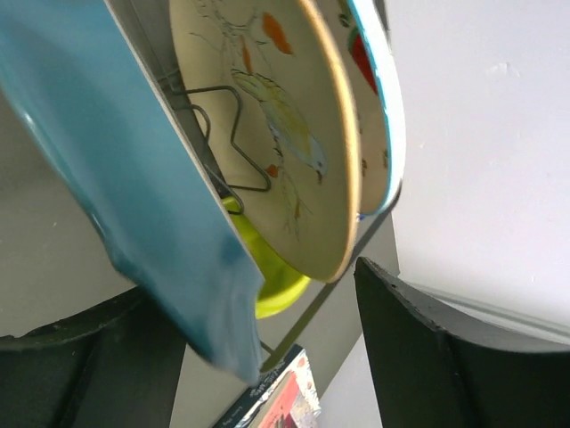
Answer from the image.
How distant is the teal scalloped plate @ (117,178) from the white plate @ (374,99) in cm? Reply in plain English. Just about 12.9 cm.
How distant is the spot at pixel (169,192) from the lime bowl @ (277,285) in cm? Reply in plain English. Just about 18.8 cm.
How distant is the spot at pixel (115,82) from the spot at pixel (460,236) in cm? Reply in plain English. Just about 61.5 cm.
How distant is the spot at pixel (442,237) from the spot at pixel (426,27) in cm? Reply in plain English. Just about 34.2 cm.
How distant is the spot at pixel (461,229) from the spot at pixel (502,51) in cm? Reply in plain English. Just about 28.0 cm.
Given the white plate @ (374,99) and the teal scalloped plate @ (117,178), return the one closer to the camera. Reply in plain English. The teal scalloped plate, by the look of it.
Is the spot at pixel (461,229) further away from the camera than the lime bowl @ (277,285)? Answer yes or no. Yes.
